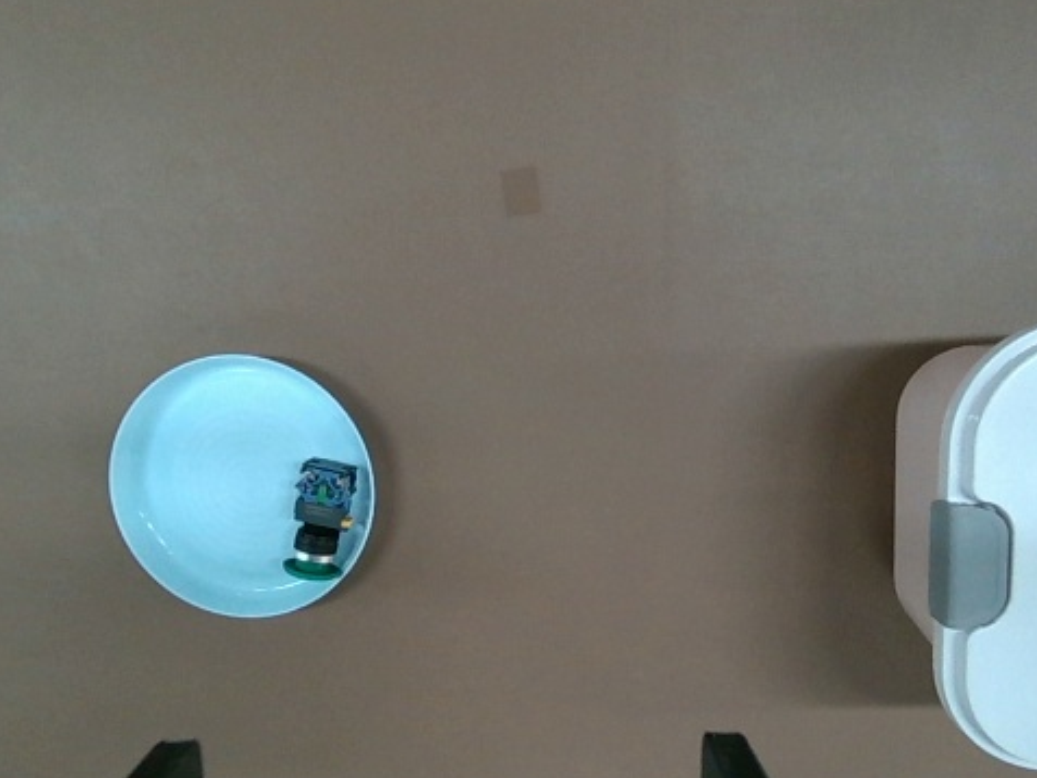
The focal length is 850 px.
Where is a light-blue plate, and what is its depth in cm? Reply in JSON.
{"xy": [216, 440], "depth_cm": 58.6}
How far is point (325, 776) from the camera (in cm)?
62.7
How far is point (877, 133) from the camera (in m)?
0.53
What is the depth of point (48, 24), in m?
0.55
